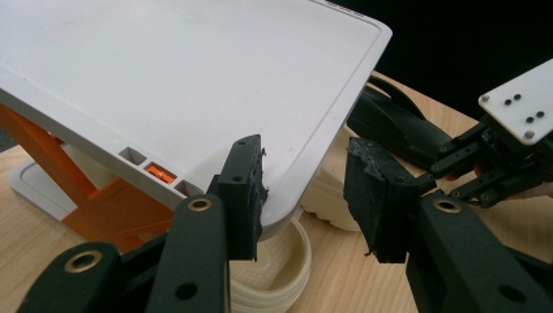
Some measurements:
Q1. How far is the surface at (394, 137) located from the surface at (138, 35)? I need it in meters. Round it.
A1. 0.33 meters

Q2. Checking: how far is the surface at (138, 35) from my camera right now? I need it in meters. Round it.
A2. 0.17 meters

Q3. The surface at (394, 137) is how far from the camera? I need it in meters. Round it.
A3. 0.38 meters

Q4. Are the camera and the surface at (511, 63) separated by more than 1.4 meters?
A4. no

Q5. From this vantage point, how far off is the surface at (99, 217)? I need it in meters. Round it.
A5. 0.17 meters

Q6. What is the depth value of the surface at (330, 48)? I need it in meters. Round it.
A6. 0.20 meters

